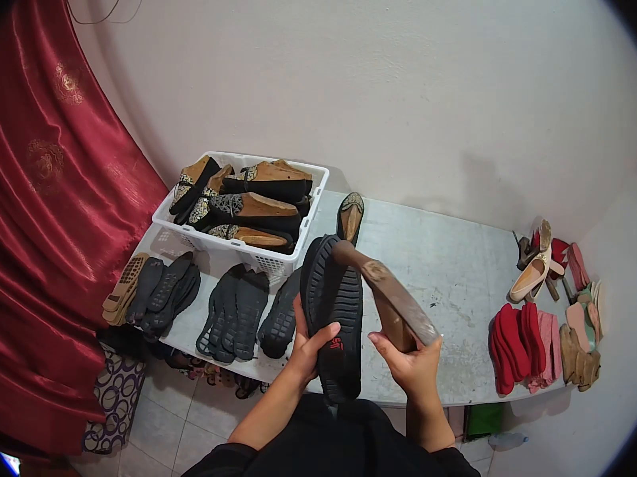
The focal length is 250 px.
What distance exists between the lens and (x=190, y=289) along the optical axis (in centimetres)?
63.2

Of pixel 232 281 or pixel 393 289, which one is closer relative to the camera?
pixel 393 289

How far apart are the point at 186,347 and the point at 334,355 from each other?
0.467m

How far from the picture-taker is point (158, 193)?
90.5cm

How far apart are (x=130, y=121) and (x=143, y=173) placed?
0.790ft

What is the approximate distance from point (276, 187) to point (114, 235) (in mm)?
681

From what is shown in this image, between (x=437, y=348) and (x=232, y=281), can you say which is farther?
(x=232, y=281)

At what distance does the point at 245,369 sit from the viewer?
0.529 m

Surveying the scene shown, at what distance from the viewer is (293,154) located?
80.8 cm

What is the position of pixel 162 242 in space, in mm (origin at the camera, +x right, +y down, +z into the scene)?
(-543, 16, 731)

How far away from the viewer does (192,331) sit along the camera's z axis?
573 millimetres

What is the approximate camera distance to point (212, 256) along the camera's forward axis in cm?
71.3

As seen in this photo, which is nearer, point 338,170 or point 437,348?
point 437,348

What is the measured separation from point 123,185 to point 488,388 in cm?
143.8

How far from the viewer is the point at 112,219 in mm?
683

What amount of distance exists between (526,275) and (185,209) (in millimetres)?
1153

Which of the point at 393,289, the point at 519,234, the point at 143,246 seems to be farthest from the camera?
the point at 519,234

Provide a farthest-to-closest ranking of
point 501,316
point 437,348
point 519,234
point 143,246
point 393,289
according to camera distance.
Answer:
point 519,234 → point 143,246 → point 501,316 → point 437,348 → point 393,289

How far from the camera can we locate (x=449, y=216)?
33.90 inches

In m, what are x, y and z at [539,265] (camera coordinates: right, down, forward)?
(0.811, 0.100, 0.618)

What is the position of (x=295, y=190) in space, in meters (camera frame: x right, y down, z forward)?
(-0.061, -0.128, 0.641)

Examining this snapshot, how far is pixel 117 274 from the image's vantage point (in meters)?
0.709

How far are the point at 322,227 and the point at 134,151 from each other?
84.5 centimetres
